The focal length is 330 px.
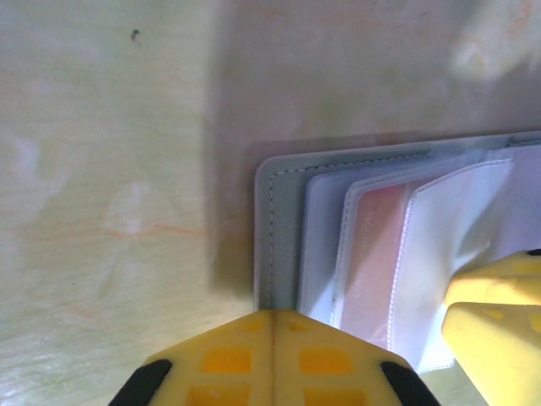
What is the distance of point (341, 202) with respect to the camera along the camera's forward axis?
3.61 inches

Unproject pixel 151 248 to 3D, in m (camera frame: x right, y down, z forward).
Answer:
(-0.027, 0.010, 0.074)

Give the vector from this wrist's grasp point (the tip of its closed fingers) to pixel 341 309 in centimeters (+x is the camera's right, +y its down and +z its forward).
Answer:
(2.1, 0.4, 0.9)

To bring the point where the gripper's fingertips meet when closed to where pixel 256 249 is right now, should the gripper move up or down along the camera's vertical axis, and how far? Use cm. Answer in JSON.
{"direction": "up", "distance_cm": 1.8}

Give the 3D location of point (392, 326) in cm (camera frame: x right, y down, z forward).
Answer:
(4.5, 4.6, 12.3)

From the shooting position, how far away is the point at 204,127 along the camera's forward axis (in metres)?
0.071

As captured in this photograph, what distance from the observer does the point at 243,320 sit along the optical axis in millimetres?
83

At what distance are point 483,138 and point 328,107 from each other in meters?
0.070

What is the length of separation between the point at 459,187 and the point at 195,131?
0.095 meters

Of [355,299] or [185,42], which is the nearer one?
[185,42]

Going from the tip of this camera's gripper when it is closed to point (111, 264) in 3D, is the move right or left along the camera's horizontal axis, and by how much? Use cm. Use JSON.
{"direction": "left", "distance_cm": 3.5}

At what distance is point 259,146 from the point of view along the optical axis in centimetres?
7.8

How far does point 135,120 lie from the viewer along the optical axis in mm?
64

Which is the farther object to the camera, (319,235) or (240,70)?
(319,235)

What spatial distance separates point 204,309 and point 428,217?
0.258ft

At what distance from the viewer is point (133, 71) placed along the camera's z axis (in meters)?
0.061

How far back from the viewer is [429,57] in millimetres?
94

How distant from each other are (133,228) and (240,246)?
1.05 inches

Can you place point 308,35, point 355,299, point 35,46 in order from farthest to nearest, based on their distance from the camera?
point 355,299, point 308,35, point 35,46

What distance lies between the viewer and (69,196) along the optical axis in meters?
0.063

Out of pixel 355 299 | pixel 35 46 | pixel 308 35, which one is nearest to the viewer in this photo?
pixel 35 46

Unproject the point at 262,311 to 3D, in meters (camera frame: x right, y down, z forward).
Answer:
(-0.002, 0.029, 0.088)

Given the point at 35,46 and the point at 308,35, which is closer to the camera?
the point at 35,46

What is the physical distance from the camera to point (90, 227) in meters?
0.067

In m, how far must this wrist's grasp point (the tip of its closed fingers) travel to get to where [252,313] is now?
0.010

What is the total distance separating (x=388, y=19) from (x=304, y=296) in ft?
0.253

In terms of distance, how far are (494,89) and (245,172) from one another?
0.095 metres
